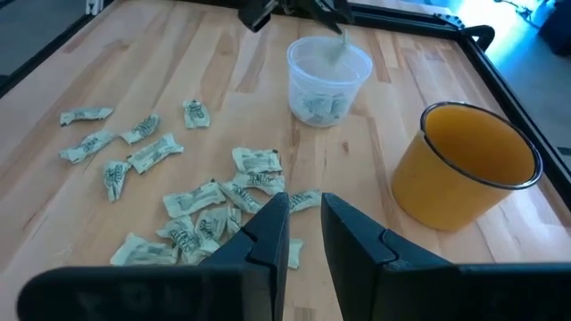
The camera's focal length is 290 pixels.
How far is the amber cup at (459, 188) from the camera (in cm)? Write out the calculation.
Actual span ~ 13.2 cm
Edge pixels: (440, 229), (495, 115)
Span in the image = sqrt((495 - 440)**2 + (229 - 115)**2) = 127 px
Distance from the camera = focal length * actual span / span in the image = 290 * 13.2 / 127 = 30.1 cm
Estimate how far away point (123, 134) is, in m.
0.346
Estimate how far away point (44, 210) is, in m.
0.277
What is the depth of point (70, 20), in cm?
50.8
